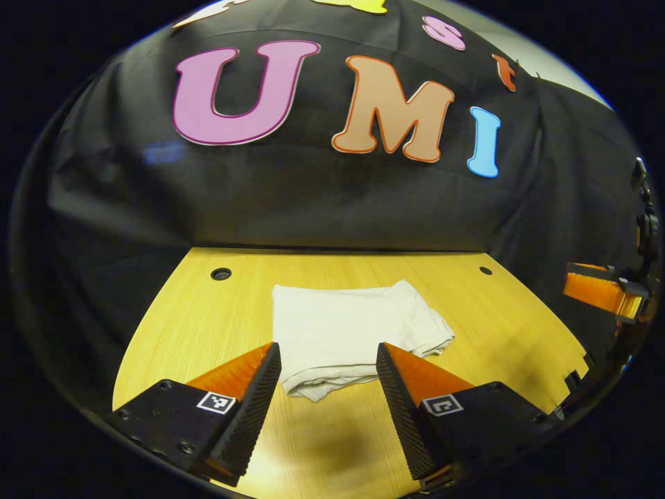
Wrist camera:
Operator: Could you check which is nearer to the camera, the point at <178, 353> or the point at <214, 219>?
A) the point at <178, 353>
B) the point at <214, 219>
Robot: A) the point at <178, 353>
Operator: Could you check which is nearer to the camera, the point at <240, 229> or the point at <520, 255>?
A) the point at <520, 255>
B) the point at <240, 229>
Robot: B) the point at <240, 229>
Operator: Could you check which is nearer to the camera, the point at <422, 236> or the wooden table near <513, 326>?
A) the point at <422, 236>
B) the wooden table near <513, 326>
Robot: B) the wooden table near <513, 326>
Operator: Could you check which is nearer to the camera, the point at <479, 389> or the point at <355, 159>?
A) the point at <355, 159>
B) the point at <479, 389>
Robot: B) the point at <479, 389>
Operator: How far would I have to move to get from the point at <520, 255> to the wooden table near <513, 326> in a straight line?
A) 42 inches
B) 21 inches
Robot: B) 21 inches
